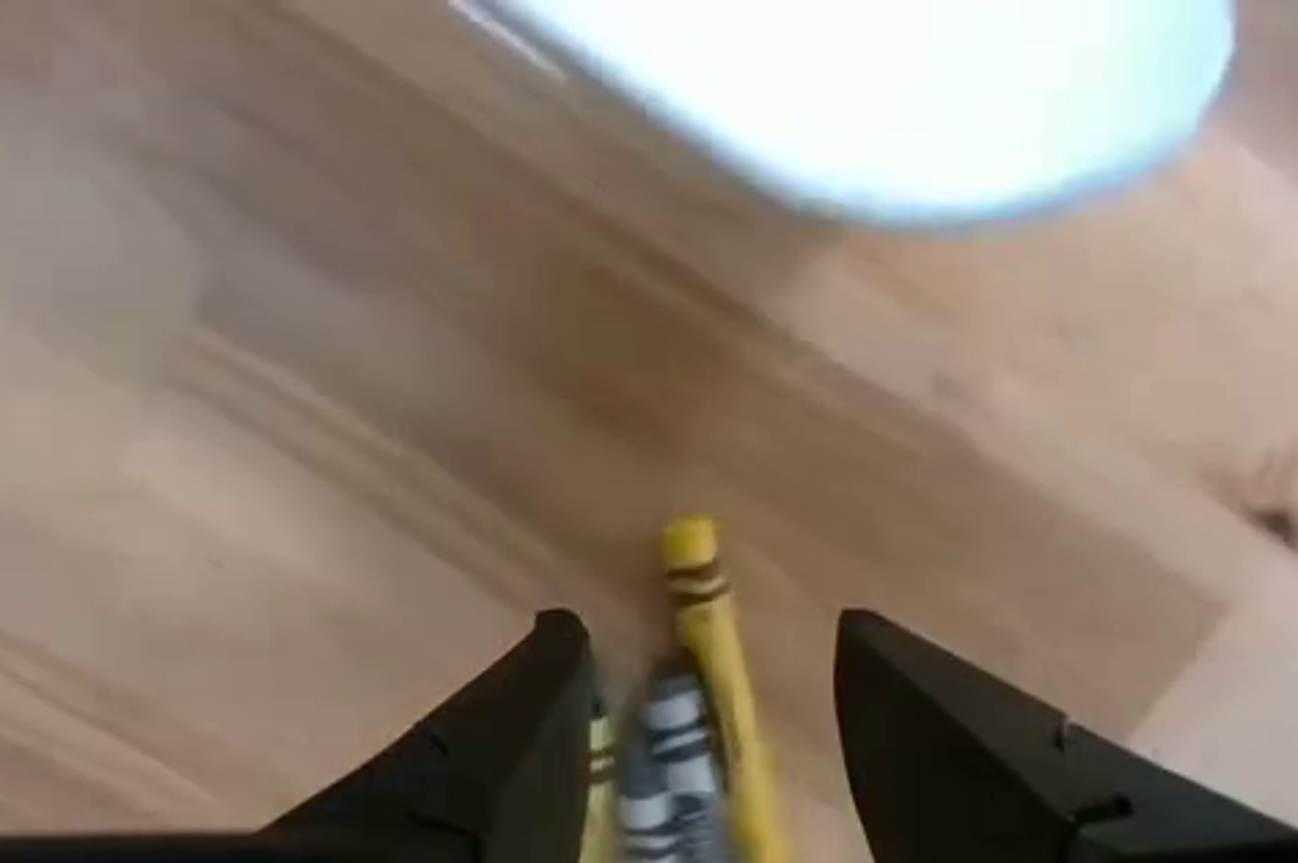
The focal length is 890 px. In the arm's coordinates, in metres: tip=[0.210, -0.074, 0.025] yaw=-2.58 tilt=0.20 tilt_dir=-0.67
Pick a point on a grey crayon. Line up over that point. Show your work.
Grey crayon: pixel (680, 784)
Going straight down, the gripper lands at: (720, 568)
Gap right in the image ≈ -0.006 m
Gap up in the image ≈ -0.038 m
Image right, in the arm's axes = (cos(yaw), sin(yaw)) = (cos(-2.58), sin(-2.58)) = (-0.846, -0.533)
Image up, in the arm's axes = (-sin(yaw), cos(yaw)) = (0.533, -0.846)
Move = gap right · image right + gap up · image up = -0.006 · (-0.846, -0.533) + (-0.038) · (0.533, -0.846) = (-0.015, 0.035) m
Goal = tip + move = (0.210, -0.074) + (-0.015, 0.035) = (0.195, -0.039) m
Length of the move = √((-0.015)² + 0.035²) = 0.038 m
Lined up before moving (within 0.02 m)? 0.038 ≥ 0.02, so no
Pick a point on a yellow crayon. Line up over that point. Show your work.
Yellow crayon: pixel (724, 721)
Going straight down, the gripper lands at: (720, 568)
Gap right in the image ≈ 0.001 m
Gap up in the image ≈ -0.027 m
Image right, in the arm's axes = (cos(yaw), sin(yaw)) = (cos(-2.58), sin(-2.58)) = (-0.846, -0.533)
Image up, in the arm's axes = (-sin(yaw), cos(yaw)) = (0.533, -0.846)
Move = gap right · image right + gap up · image up = 0.001 · (-0.846, -0.533) + (-0.027) · (0.533, -0.846) = (-0.015, 0.022) m
Goal = tip + move = (0.210, -0.074) + (-0.015, 0.022) = (0.195, -0.052) m
Length of the move = √((-0.015)² + 0.022²) = 0.027 m
Lined up before moving (within 0.02 m)? 0.027 ≥ 0.02, so no
